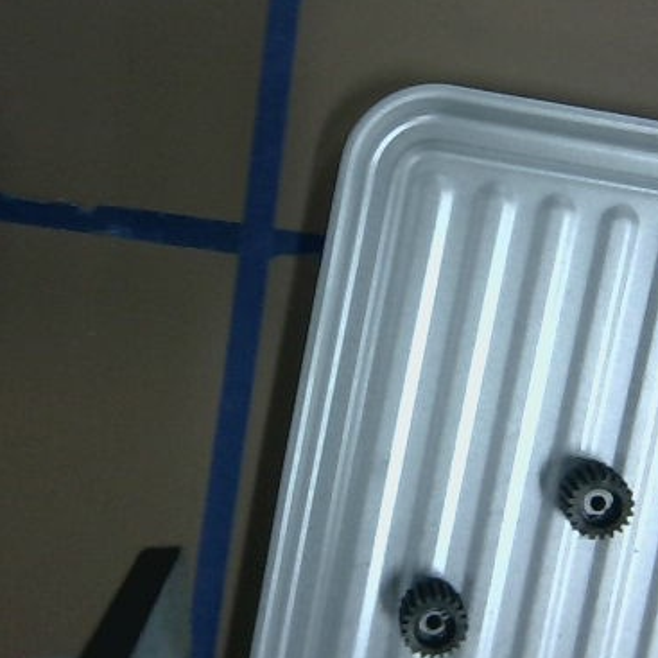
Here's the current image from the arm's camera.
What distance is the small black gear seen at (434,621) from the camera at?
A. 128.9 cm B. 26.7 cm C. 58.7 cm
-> B
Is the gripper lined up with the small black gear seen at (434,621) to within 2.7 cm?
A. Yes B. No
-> B
